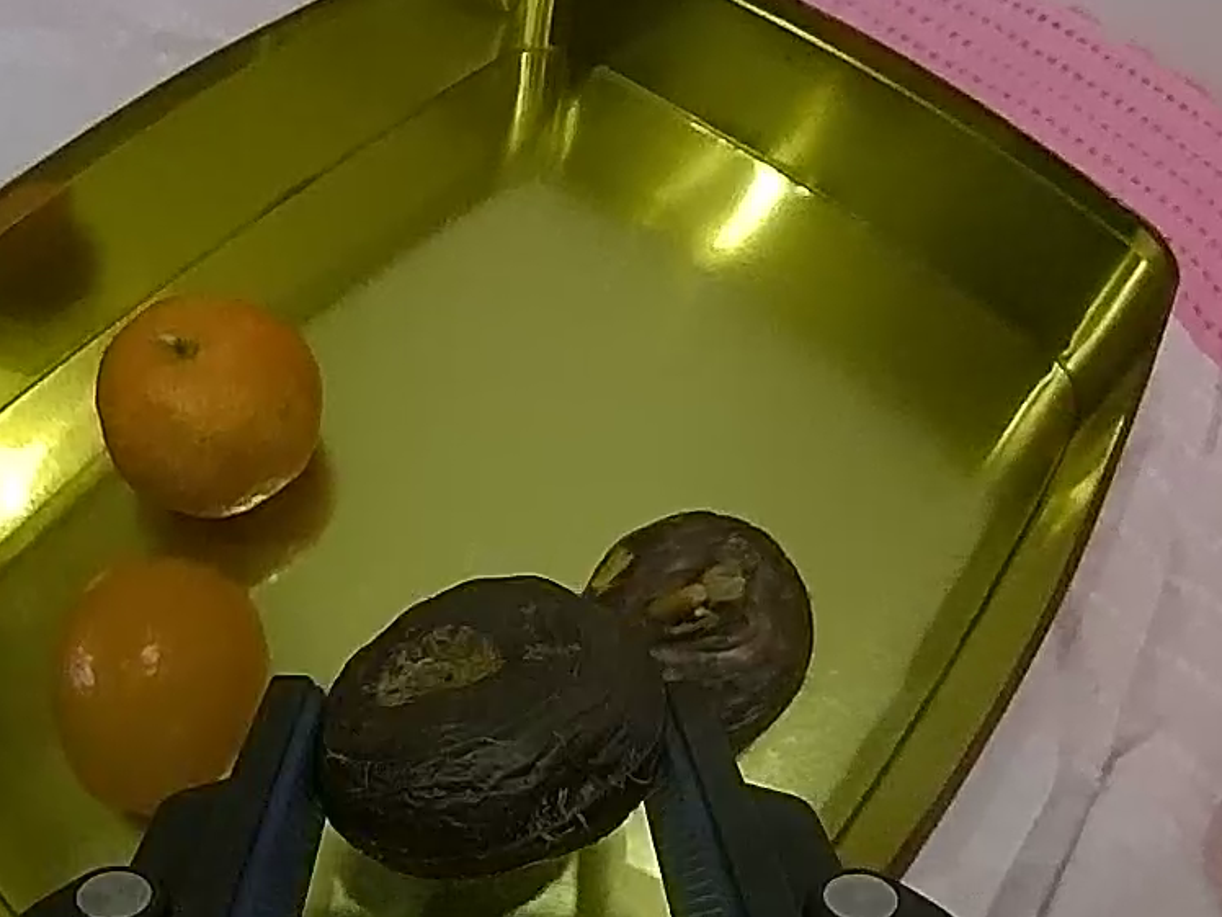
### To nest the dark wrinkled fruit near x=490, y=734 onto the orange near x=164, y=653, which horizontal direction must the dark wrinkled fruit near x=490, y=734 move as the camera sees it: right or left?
left

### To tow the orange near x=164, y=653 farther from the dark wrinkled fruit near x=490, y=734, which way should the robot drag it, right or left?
left

